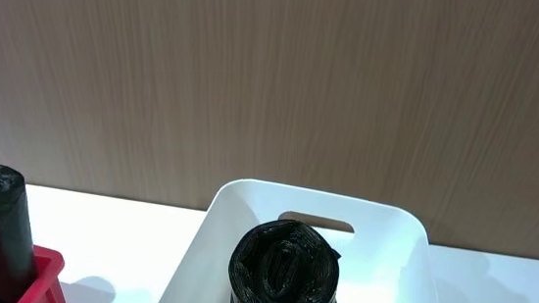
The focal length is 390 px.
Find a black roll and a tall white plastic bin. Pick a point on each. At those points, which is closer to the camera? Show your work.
Black roll: pixel (284, 272), depth ≈ 13.2 cm
Tall white plastic bin: pixel (386, 279), depth ≈ 39.3 cm
Depths: 13.2 < 39.3
Answer: black roll
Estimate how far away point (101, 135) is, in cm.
47.3
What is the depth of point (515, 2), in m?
0.331
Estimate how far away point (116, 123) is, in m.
0.460
